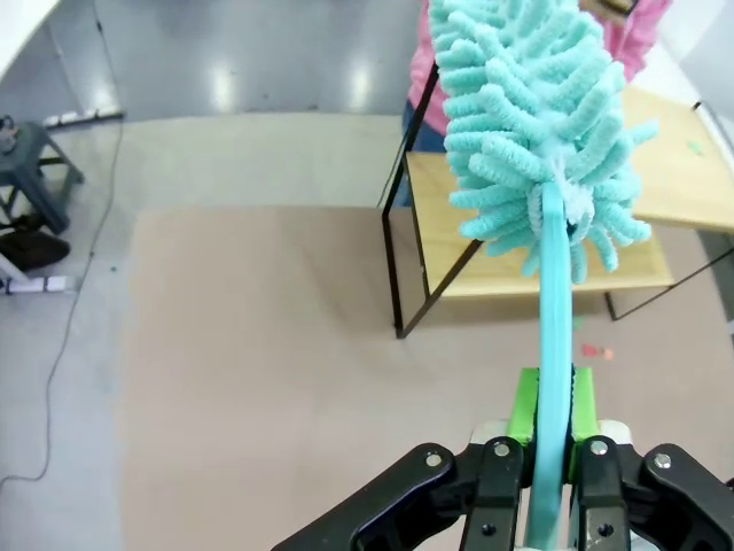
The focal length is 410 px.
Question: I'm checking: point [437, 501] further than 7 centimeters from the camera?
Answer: Yes

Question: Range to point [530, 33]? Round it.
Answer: About 16 centimeters

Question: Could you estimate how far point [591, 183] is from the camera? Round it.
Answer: About 15 centimeters

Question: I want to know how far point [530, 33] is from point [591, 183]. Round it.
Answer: About 8 centimeters

